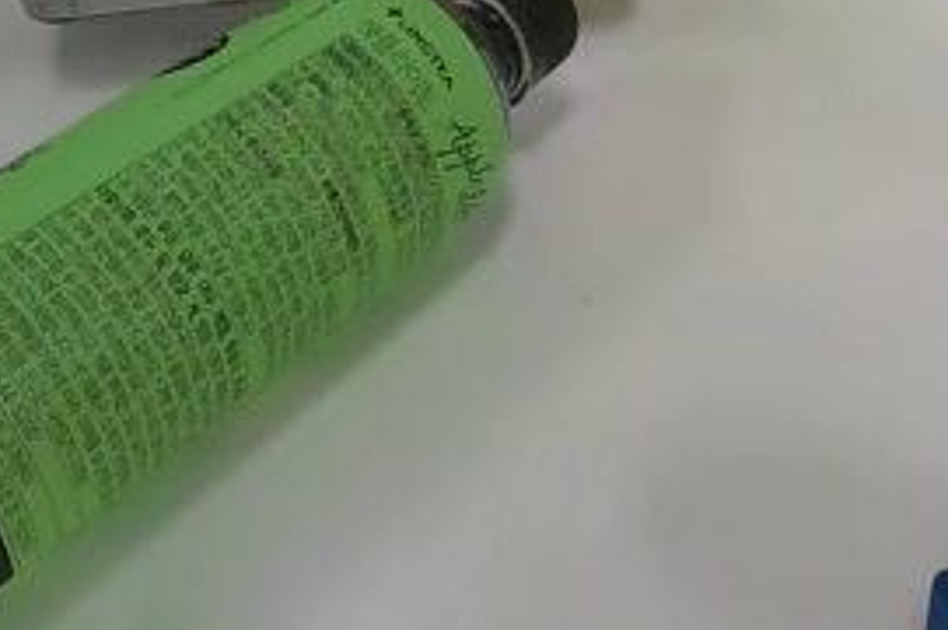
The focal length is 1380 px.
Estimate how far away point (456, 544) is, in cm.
25.4
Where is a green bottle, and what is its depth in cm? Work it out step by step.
Location: (120, 299)
Endpoints: (66, 132), (241, 419)
Apparent span = sqrt((241 - 66)^2 + (419 - 132)^2) = 336 px
True span: about 6.1 cm
Distance = focal length * true span / apparent span = 1380 * 6.1 / 336 = 25.1 cm
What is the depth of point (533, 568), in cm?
24.9
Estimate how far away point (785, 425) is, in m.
0.272
